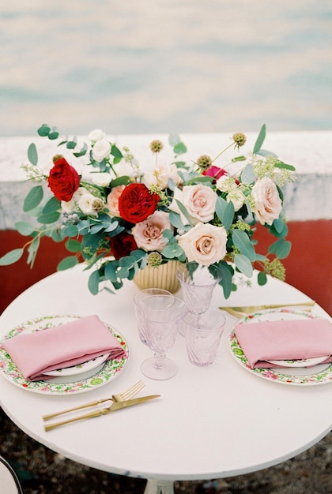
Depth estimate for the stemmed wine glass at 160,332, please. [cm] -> Approximately 142 cm
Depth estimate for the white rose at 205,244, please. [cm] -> Approximately 143 cm
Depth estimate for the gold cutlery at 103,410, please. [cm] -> Approximately 135 cm
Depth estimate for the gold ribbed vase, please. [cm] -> Approximately 166 cm
